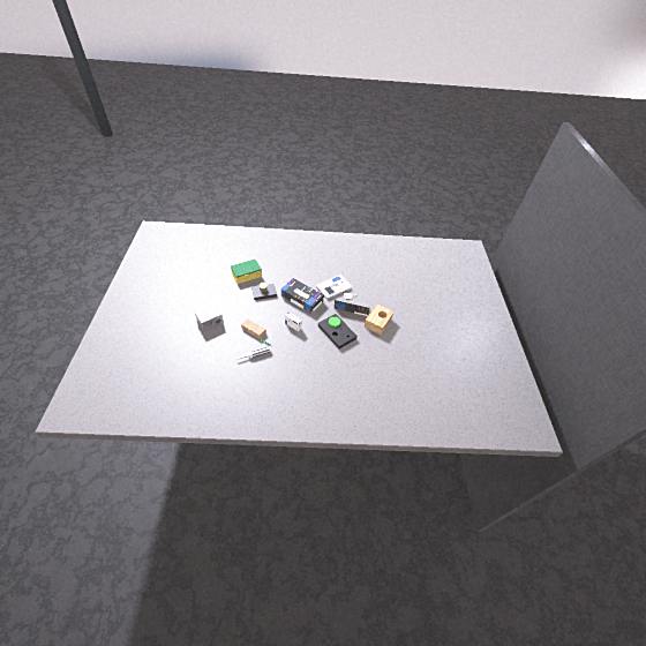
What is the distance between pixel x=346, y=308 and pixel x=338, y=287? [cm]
10.1 centimeters.

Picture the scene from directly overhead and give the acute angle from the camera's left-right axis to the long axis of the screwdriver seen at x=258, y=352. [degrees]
23 degrees.

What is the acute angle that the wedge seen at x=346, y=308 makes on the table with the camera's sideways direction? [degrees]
14 degrees.

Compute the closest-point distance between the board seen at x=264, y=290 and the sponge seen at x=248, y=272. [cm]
4.0 centimeters.

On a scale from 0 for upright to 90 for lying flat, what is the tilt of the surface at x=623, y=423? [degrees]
0 degrees.

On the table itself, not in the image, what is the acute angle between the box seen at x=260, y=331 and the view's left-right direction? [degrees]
33 degrees.

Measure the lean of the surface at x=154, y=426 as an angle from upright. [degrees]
90 degrees.

